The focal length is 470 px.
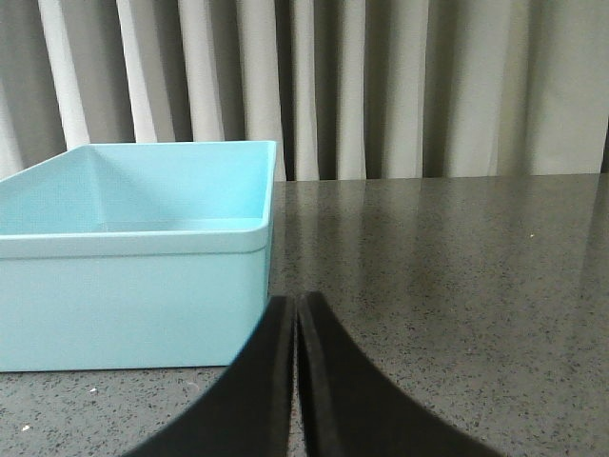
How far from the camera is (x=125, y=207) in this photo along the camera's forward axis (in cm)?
59.2

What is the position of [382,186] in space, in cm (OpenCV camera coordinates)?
(12.2, -3.4, 73.9)

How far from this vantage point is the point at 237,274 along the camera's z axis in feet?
0.94

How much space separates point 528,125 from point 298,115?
1.221ft

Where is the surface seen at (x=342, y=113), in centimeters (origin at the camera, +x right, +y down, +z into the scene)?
(6.0, -15.1, 75.4)

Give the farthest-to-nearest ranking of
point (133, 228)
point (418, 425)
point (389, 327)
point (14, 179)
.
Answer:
point (133, 228) → point (14, 179) → point (389, 327) → point (418, 425)

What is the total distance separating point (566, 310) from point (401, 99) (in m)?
0.44

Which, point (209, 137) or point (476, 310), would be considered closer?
point (476, 310)

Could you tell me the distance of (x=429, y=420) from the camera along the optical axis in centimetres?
6.6

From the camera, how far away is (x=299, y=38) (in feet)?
2.36

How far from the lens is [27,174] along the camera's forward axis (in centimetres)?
44.6

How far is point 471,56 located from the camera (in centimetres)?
70.9

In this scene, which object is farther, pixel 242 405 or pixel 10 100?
pixel 10 100

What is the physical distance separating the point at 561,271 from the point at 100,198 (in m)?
0.52

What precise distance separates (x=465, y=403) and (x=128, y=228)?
0.44 metres

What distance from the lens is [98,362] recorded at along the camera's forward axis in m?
0.31

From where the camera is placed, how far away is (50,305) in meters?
0.29
